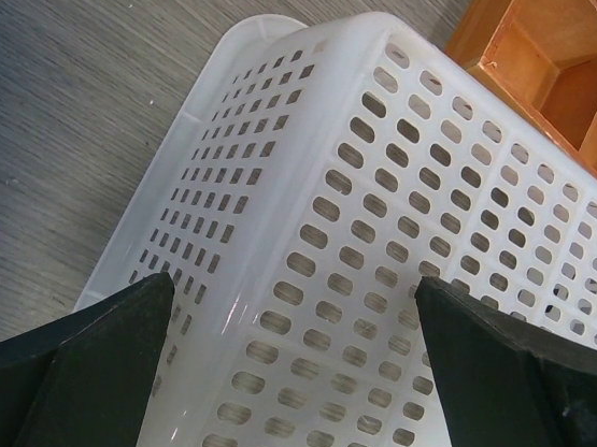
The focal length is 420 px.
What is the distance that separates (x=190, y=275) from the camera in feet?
0.460

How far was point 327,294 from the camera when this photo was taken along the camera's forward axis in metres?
0.129

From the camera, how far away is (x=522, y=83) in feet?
0.939

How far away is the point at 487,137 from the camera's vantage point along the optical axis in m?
0.148

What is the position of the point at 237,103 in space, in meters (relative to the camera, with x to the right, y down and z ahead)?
(-0.027, -0.052, 0.186)

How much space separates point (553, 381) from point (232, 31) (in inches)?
8.21

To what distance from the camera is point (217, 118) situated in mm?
197

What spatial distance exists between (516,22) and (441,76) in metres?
0.190

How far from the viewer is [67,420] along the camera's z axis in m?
0.083

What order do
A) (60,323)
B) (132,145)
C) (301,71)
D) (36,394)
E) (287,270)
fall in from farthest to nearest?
(132,145)
(301,71)
(287,270)
(60,323)
(36,394)

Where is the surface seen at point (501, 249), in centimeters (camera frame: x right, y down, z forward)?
(7.5, 1.0, 15.4)

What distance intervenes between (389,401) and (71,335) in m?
0.101

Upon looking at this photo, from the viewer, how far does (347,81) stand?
0.129 meters

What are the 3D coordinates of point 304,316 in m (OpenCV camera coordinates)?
(0.002, 0.028, 0.126)

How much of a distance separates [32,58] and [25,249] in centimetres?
8.5

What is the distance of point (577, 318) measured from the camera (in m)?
0.168

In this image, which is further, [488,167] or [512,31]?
[512,31]

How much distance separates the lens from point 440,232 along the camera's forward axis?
14.4 centimetres

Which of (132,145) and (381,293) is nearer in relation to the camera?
(381,293)

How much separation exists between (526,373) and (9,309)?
0.201 metres

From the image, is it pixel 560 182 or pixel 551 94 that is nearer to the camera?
pixel 560 182

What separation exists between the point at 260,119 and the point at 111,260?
103 mm

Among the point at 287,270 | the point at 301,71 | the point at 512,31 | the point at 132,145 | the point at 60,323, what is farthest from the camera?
the point at 512,31
